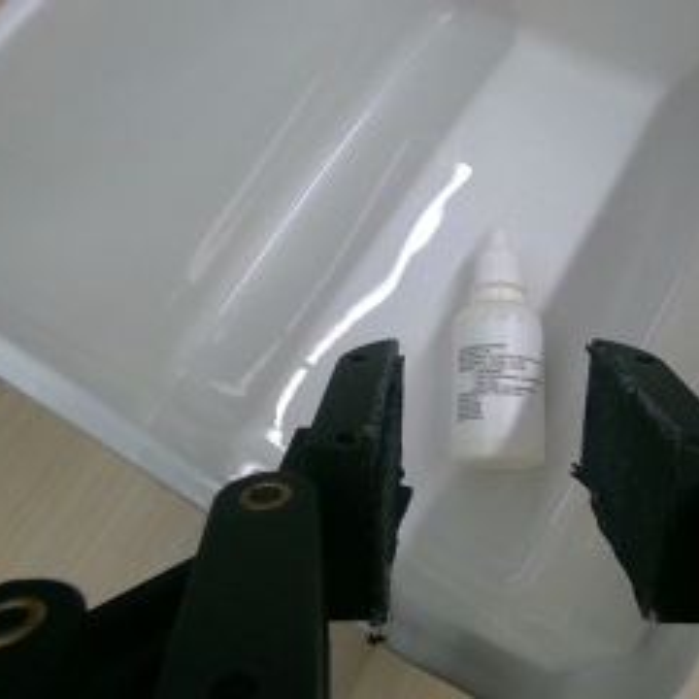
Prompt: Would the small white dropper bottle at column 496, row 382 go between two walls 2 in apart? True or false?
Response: True

